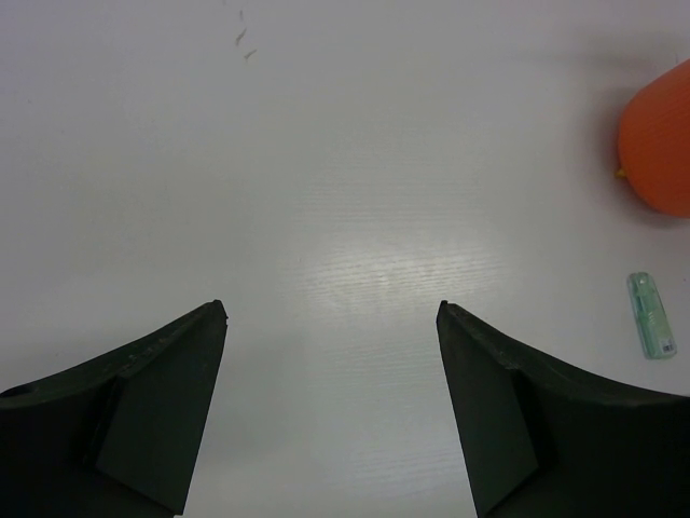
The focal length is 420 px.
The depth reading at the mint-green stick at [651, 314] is 405mm.
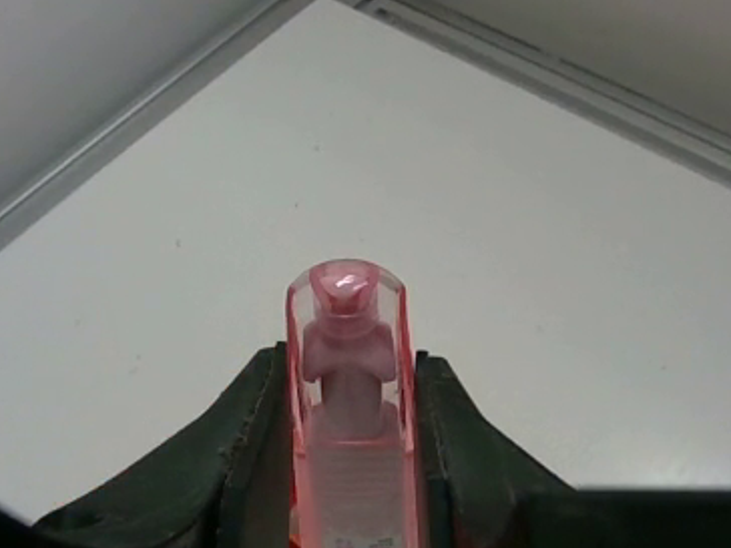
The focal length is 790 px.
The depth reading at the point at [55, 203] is 525mm.
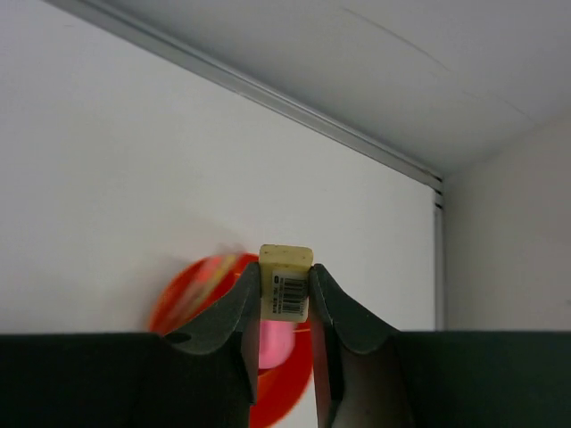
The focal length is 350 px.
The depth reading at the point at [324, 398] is 99mm.
